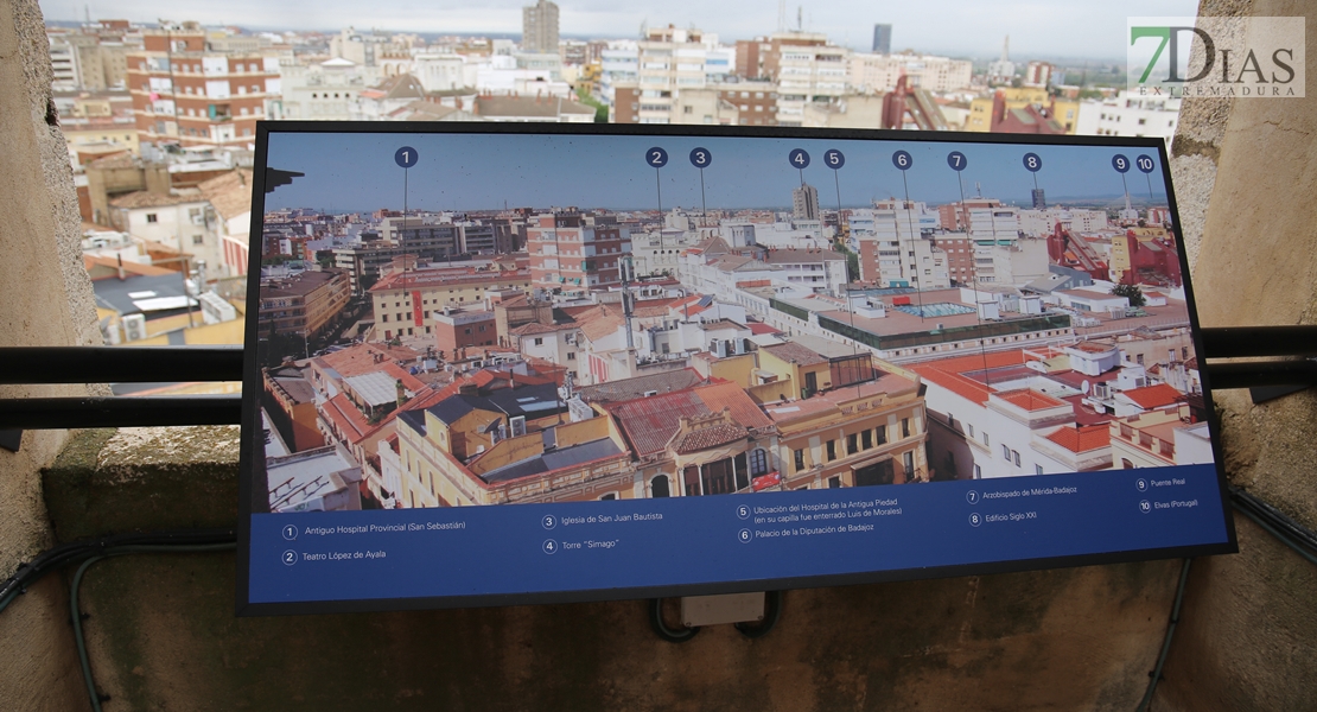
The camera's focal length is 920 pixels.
Determine whether the information panel is positioned at a distance of less than 180 cm from the camera. Yes or no?
Answer:
yes
From this vantage point, how far off is the surface at (507, 300)? Give it in centimeters.
Answer:
97.6 cm
quick q: the surface at (1304, 29) under 62 cm from the cam? Yes or no?
Answer:
no
Measure how far the surface at (1119, 328) and the information panel at (708, 360) are from each other. Give it in centimeters.
Answer:
50.7 cm
how far away is the surface at (1119, 328) from the camera in this shot
Give it in centimeters.
Answer:
110.0 cm
